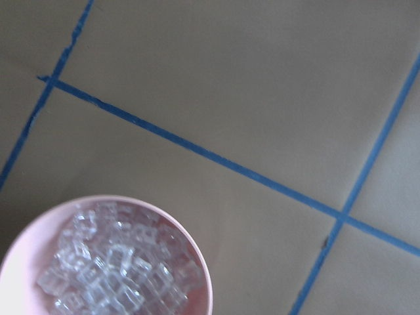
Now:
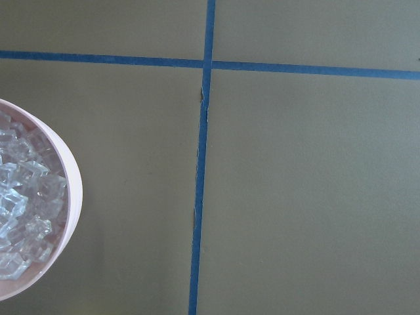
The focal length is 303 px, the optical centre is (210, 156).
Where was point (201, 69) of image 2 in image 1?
[335, 219]
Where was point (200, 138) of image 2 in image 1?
[307, 281]
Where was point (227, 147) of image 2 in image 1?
[328, 298]
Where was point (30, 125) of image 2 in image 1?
[174, 229]
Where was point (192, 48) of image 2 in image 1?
[334, 197]
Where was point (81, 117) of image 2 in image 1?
[207, 218]
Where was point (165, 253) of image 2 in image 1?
out of view
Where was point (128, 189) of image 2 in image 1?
[223, 301]
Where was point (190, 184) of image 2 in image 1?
out of view
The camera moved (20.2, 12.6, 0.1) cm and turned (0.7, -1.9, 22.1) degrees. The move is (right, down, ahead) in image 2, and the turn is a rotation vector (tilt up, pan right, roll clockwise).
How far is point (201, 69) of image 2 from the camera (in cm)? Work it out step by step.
Same point in image 1: (335, 219)
Lens distortion: small
With the camera's turn undone = (335, 219) rotated by (-0.7, 1.9, -22.1) degrees = (362, 169)
Shift in x = 362 − 201 = 161 px
Pixels from centre = 362 − 210 = 152 px
Depth = (focal length × move right − pixels from centre × move ahead) / shift = (303 × 20.2 − 152 × 0.1) / 161 = (6120.6 − 15.2) / 161 = 6105.4 / 161 = 37.9 cm
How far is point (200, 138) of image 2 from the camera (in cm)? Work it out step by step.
Same point in image 1: (307, 281)
Lens distortion: small
With the camera's turn undone = (307, 281) rotated by (-0.7, 1.9, -22.1) degrees = (360, 238)
Shift in x = 360 − 200 = 160 px
Pixels from centre = 360 − 210 = 150 px
Depth = (focal length × move right − pixels from centre × move ahead) / shift = (303 × 20.2 − 150 × 0.1) / 160 = (6120.6 − 15) / 160 = 6105.6 / 160 = 38.2 cm
